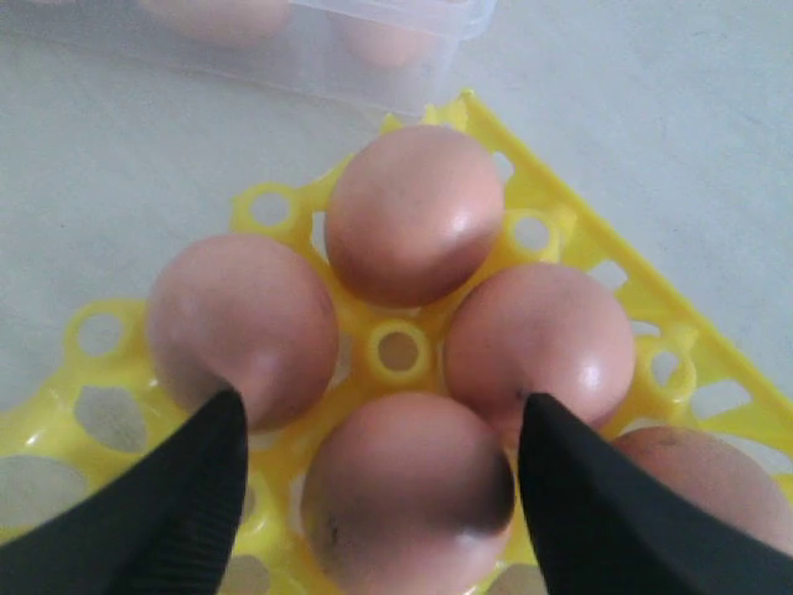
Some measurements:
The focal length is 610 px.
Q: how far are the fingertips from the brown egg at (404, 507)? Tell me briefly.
The gap from the gripper tips to the brown egg at (404, 507) is around 0.017 meters.
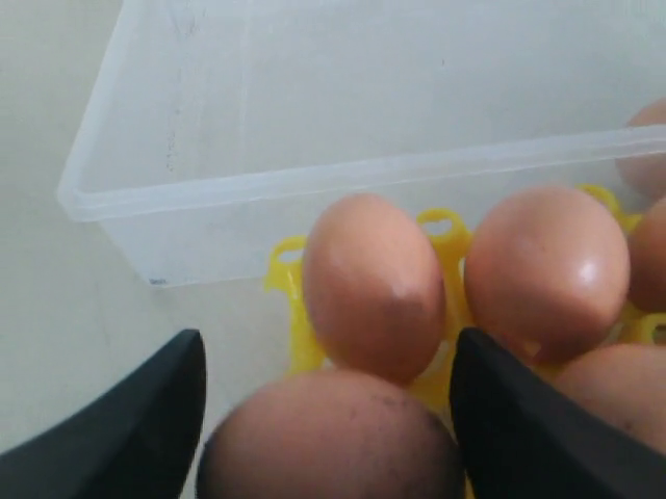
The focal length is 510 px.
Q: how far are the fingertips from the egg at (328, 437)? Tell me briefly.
The gap from the gripper tips to the egg at (328, 437) is around 0.032 meters.
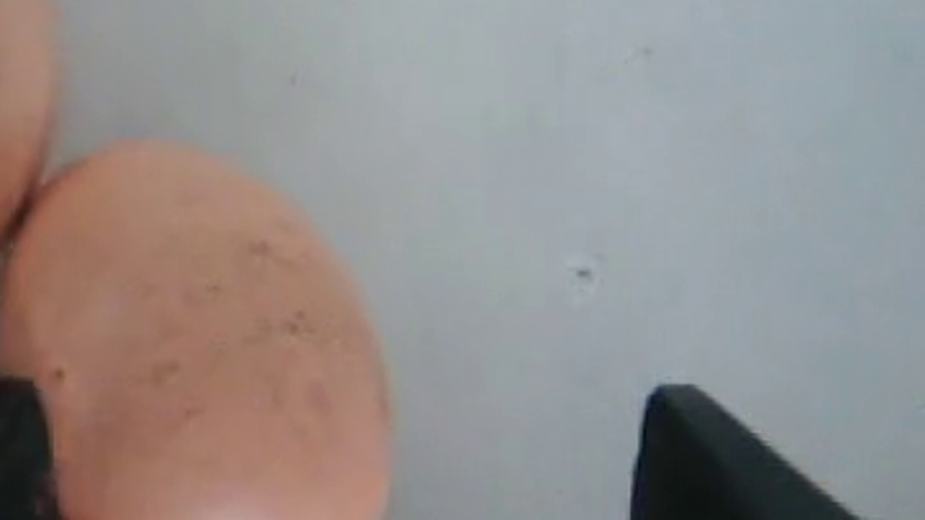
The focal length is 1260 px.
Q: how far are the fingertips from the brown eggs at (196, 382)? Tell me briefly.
The gap from the gripper tips to the brown eggs at (196, 382) is around 0.018 meters.
